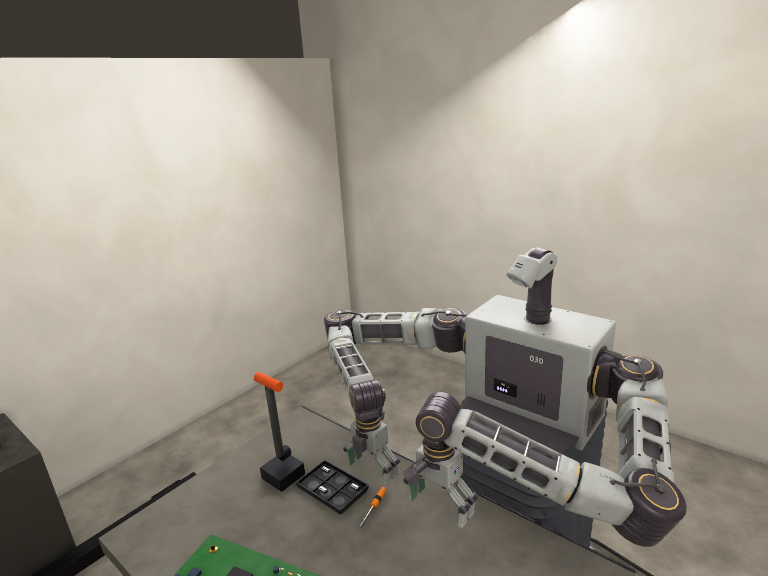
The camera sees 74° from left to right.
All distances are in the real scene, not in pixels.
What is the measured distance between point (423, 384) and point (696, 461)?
152.8 cm

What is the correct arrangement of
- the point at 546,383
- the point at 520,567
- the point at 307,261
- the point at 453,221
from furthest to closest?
the point at 307,261, the point at 453,221, the point at 546,383, the point at 520,567

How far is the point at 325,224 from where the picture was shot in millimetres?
3591

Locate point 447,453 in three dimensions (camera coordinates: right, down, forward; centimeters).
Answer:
(12.5, 32.5, 99.5)

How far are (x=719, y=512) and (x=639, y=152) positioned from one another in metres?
1.652

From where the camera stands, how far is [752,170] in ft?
7.016

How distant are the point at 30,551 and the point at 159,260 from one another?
139.1 centimetres

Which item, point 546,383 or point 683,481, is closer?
point 546,383

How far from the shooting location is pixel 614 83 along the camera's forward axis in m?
2.362

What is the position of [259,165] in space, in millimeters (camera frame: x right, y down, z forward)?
(-752, -740, 3064)

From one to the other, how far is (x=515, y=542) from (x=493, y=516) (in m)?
0.089

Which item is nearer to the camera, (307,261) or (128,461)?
(128,461)

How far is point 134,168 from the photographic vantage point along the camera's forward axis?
250.1cm

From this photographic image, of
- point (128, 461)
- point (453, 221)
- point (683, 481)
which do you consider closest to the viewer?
point (683, 481)

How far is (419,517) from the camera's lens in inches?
51.39

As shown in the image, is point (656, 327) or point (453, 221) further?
point (453, 221)

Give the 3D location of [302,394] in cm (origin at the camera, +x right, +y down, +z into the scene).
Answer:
(-52.4, 68.5, 326.3)

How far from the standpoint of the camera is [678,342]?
255.1cm

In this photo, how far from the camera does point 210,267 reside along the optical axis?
2941 mm

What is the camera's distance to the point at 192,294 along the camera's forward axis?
288.5 centimetres

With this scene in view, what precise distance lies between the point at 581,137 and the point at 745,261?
930mm

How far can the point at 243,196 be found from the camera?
3019 mm

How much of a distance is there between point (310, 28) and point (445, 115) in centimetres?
120.5
